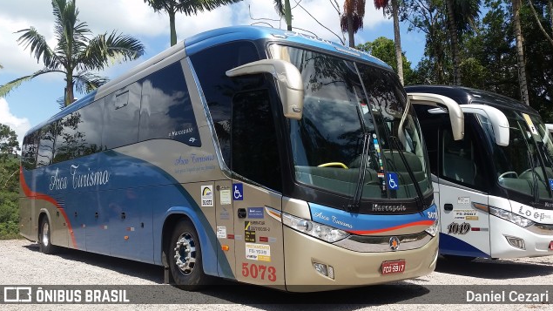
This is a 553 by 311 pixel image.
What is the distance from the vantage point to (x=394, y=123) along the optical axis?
6916 mm

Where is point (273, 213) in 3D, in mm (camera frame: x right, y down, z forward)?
(-38, 644, 5956)

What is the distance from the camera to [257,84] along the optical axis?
6.31 meters

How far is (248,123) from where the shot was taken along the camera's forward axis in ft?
21.0

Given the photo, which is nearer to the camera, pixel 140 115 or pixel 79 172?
pixel 140 115

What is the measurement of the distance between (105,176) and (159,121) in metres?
2.49

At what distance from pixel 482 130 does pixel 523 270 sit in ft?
9.31

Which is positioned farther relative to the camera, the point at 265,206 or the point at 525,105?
the point at 525,105

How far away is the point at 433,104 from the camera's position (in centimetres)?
815

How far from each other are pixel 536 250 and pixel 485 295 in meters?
1.94

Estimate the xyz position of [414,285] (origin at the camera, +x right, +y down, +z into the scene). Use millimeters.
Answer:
(2016, 1889, 7859)

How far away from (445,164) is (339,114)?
392cm

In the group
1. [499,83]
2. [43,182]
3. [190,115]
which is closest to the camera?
[190,115]

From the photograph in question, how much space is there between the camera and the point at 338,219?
5.80m

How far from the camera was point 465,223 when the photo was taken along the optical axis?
904 centimetres

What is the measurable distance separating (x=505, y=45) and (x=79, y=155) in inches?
818

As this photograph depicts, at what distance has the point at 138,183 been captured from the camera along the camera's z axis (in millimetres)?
8849

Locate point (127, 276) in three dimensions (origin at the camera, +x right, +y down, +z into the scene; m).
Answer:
(-2.59, 2.10, 9.37)

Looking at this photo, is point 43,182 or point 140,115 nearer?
point 140,115

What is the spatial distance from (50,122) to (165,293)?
328 inches

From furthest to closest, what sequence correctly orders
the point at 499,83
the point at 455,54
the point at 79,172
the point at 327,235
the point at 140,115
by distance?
the point at 499,83
the point at 455,54
the point at 79,172
the point at 140,115
the point at 327,235

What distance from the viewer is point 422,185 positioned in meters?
6.84

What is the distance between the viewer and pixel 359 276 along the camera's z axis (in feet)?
19.4
